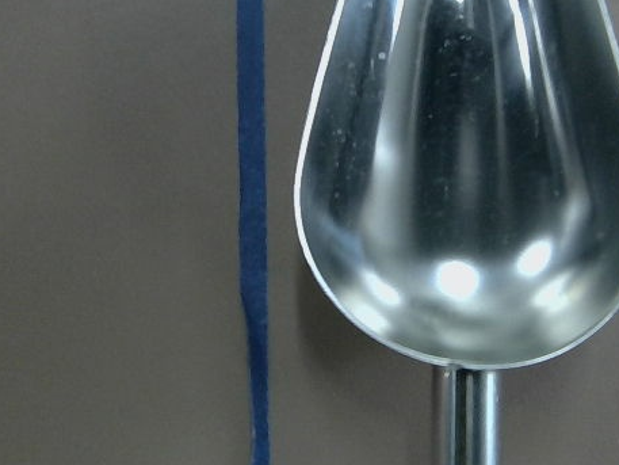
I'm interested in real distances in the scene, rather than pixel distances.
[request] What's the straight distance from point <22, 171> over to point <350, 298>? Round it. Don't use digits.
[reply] Thirteen centimetres.
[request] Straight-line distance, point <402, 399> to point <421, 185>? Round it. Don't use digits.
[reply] Seven centimetres.
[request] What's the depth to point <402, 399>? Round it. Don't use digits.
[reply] Twenty-one centimetres.
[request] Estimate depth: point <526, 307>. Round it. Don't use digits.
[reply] Nineteen centimetres.
